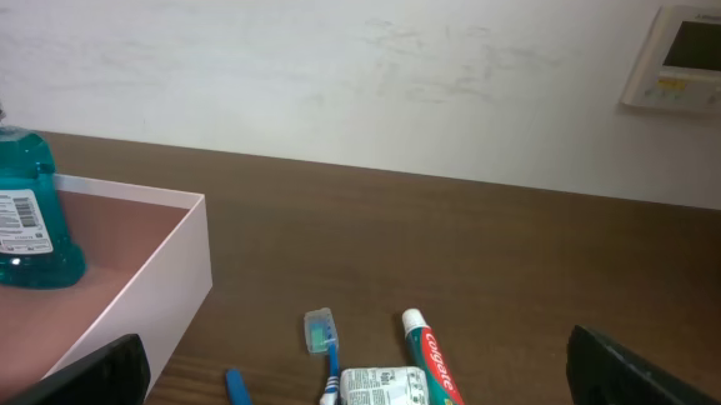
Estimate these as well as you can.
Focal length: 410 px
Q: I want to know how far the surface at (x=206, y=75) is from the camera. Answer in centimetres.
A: 56.7 cm.
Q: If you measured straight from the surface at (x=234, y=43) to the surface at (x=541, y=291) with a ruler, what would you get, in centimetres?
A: 48.6 cm.
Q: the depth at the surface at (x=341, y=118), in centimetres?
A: 59.3 cm.
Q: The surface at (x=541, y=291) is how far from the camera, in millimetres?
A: 411 mm.
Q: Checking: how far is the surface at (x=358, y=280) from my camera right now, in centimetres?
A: 39.1 cm.
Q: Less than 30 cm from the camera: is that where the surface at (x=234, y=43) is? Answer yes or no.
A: No.
